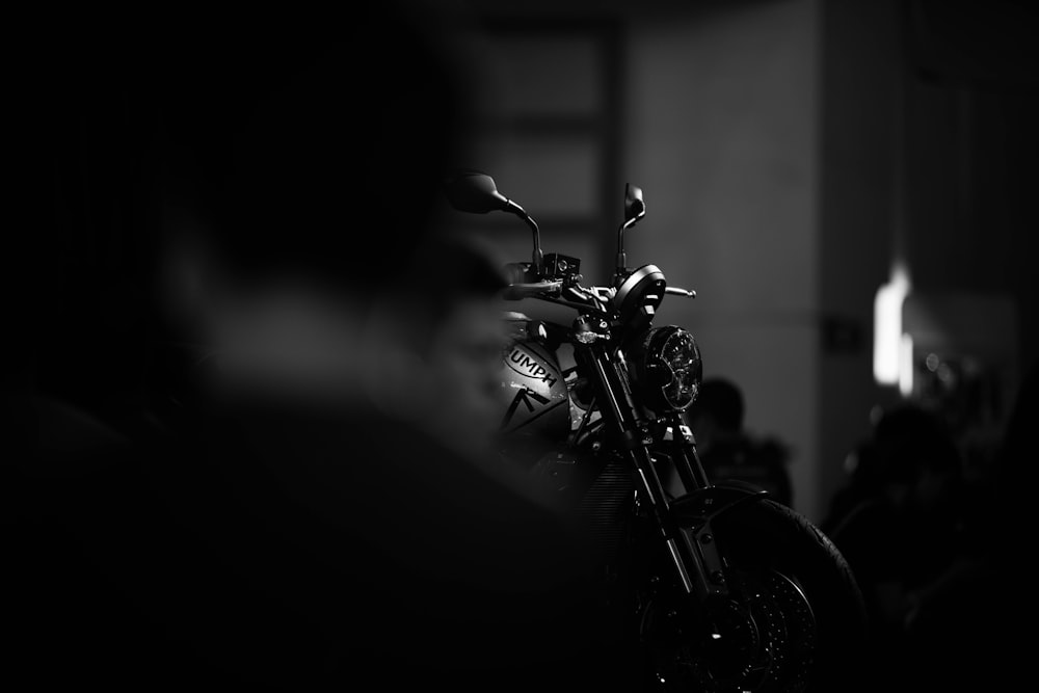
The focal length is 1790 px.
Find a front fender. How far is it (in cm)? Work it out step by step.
Position in the image: (713, 503)
Edge pixels: (672, 516), (765, 490)
Size in pixels = √((765 − 672)² + (516 − 490)²) = 97 px
Real size ≈ 19.4 cm
Distance = focal length × real size ÷ size in pixels = 1790 × 19.4 ÷ 97 = 358.0 cm
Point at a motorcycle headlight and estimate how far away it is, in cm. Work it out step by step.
Position in the image: (668, 369)
Edge pixels: (667, 325), (669, 412)
Size in pixels = √((669 − 667)² + (412 − 325)²) = 87 px
Real size ≈ 18.7 cm
Distance = focal length × real size ÷ size in pixels = 1790 × 18.7 ÷ 87 = 384.7 cm
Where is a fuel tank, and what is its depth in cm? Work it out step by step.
Position in the image: (531, 396)
Edge pixels: (523, 315), (537, 458)
Size in pixels = √((537 − 523)² + (458 − 315)²) = 144 px
Real size ≈ 31.2 cm
Distance = focal length × real size ÷ size in pixels = 1790 × 31.2 ÷ 144 = 387.8 cm
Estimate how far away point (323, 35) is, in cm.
199.8
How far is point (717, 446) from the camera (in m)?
5.325
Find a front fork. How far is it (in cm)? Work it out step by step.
Position in the image: (687, 464)
Edge pixels: (597, 344), (722, 600)
Size in pixels = √((722 − 597)² + (600 − 344)²) = 285 px
Real size ≈ 59.1 cm
Distance = focal length × real size ÷ size in pixels = 1790 × 59.1 ÷ 285 = 371.2 cm
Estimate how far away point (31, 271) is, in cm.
225.2
